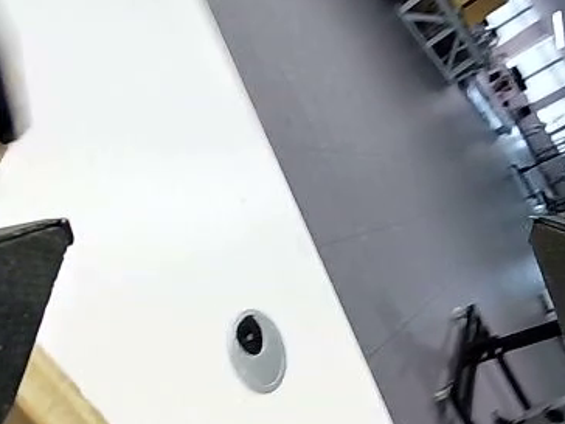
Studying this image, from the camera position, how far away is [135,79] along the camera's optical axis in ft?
1.163

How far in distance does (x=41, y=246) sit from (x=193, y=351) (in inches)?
8.38

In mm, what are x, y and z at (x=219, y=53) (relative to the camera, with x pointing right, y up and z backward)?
(-62, 158, -467)

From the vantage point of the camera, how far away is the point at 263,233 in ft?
1.292

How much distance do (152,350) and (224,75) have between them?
28.5cm

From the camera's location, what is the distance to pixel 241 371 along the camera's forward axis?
12.07 inches

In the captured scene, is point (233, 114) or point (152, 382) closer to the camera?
point (152, 382)

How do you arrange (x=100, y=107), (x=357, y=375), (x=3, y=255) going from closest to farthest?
1. (x=3, y=255)
2. (x=100, y=107)
3. (x=357, y=375)

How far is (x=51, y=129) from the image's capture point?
278 mm

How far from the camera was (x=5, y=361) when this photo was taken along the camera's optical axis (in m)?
0.078

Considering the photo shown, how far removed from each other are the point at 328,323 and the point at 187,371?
16.3cm

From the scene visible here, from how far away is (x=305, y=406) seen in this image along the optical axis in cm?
33.9

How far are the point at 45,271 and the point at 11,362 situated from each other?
17 millimetres

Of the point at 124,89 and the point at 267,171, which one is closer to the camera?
the point at 124,89

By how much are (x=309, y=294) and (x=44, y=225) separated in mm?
331

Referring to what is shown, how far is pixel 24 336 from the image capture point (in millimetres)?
83

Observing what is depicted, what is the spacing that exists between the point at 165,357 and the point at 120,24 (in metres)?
0.259

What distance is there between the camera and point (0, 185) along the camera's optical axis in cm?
23.9

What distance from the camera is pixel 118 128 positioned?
32.1 cm

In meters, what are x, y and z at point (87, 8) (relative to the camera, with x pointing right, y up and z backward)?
(-0.144, 0.151, -0.349)

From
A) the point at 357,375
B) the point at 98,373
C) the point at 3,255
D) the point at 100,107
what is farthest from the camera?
the point at 357,375

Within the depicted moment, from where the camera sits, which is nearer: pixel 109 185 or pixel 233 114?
pixel 109 185

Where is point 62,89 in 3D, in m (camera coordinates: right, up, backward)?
(-0.138, 0.077, -0.298)
